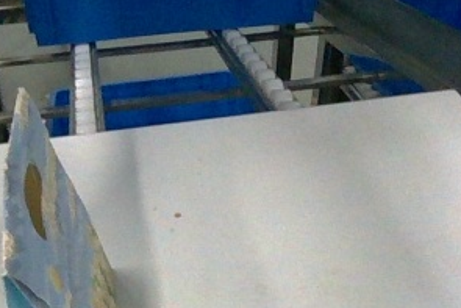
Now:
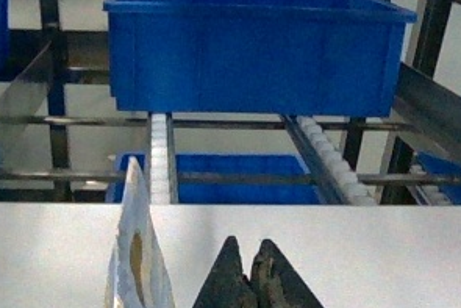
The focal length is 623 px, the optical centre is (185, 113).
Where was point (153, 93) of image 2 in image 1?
[73, 24]
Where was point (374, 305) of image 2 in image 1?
[298, 205]
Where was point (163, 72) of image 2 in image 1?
[79, 1]
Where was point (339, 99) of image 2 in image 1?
[262, 8]
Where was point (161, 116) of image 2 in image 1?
[84, 47]
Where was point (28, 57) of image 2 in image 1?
out of view
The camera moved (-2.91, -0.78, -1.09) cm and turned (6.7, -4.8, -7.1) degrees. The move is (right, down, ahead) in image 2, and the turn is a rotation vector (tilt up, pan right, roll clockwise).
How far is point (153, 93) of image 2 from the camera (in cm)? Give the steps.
Match in image 1: (73, 24)
Lens distortion: small
Without the rotation = (73, 24) rotated by (-6.7, 4.8, 7.1) degrees = (134, 88)
Shift in x = 134 - 153 = -19 px
Pixels from centre = 134 - 185 = -51 px
Depth = (focal length * move right - pixels from centre * move ahead) / shift = (623 * (-2.91) - (-51) * (-1.09)) / (-19) = (-1812.93 - 55.59) / (-19) = -1868.52 / (-19) = 98.3 cm
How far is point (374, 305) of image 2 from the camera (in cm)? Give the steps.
Match in image 1: (298, 205)
Lens distortion: small
Without the rotation = (298, 205) rotated by (-6.7, 4.8, 7.1) degrees = (339, 301)
Shift in x = 339 - 374 = -35 px
Pixels from centre = 339 - 185 = 154 px
Depth = (focal length * move right - pixels from centre * move ahead) / shift = (623 * (-2.91) - 154 * (-1.09)) / (-35) = (-1812.93 - (-167.86)) / (-35) = -1645.07 / (-35) = 47.0 cm
